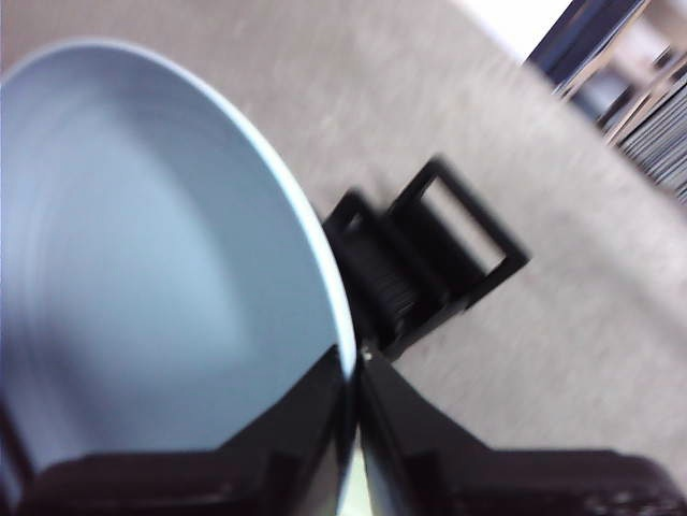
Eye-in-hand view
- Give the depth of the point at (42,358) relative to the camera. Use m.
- That's 0.192 metres.
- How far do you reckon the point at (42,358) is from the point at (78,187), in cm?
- My estimate is 7.0 centimetres.
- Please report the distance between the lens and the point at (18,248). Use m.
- About 0.190 metres from the camera.
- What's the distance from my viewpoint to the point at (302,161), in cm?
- I'd estimate 46.7 centimetres.
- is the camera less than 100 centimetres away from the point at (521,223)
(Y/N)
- Y
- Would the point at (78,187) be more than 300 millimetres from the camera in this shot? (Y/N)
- N
